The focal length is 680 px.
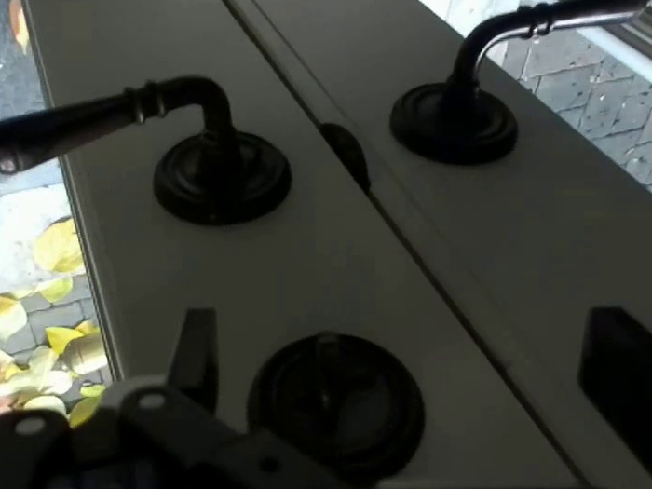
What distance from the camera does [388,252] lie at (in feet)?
1.00

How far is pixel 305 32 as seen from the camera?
454mm

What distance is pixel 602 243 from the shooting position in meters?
0.32

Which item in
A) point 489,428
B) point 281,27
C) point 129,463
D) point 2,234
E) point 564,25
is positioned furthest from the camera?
point 2,234

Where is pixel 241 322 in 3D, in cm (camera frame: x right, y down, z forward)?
(-3.5, 3.2, 27.7)

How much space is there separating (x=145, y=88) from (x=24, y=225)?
1.45m

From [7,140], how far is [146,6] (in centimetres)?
26.4

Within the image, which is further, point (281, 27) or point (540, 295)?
point (281, 27)

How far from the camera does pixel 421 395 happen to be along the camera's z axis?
0.807ft

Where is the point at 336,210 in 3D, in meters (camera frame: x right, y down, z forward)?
(0.005, -0.016, 0.325)

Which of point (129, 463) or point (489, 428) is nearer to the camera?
point (129, 463)

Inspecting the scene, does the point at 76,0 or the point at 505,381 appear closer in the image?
the point at 505,381

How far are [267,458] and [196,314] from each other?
0.203ft

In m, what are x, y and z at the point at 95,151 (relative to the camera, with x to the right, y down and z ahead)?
(-0.121, -0.049, 0.350)

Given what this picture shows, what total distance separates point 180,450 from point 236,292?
0.19 m

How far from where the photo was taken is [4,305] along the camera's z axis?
5.666 feet

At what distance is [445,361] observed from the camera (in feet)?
0.86

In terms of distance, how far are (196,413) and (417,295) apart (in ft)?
0.61

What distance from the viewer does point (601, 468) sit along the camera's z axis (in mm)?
235

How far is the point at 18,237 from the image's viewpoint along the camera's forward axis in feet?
5.21

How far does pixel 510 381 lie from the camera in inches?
10.30

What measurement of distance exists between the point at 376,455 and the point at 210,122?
0.17m

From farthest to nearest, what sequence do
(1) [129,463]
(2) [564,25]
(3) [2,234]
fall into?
(3) [2,234], (2) [564,25], (1) [129,463]
